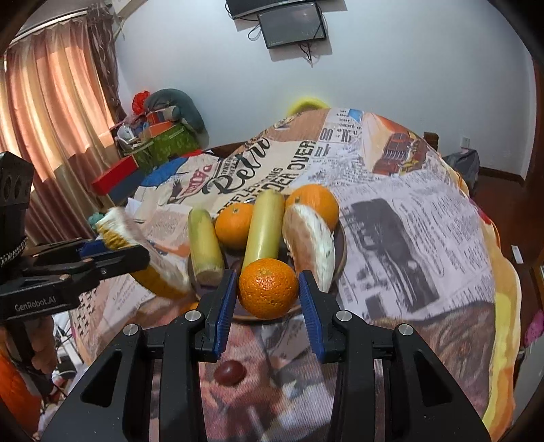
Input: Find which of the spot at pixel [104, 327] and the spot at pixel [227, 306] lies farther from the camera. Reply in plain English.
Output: Between the spot at pixel [104, 327] and the spot at pixel [227, 306], the greater distance from the camera belongs to the spot at pixel [104, 327].
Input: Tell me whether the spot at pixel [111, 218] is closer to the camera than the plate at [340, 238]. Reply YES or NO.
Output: YES
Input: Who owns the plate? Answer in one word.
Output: Unknown
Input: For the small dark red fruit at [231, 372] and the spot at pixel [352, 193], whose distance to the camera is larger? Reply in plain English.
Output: For the small dark red fruit at [231, 372] versus the spot at pixel [352, 193], the deeper object is the spot at pixel [352, 193].
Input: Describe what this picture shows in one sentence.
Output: A black gripper is at a round orange fruit in front of a plate of produce, while another robot arm reaches in from the left in a room with curtains.
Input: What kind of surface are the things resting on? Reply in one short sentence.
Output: They are on a wide surface covered with a patterned cloth.
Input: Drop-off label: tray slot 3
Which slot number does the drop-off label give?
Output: Slot 3
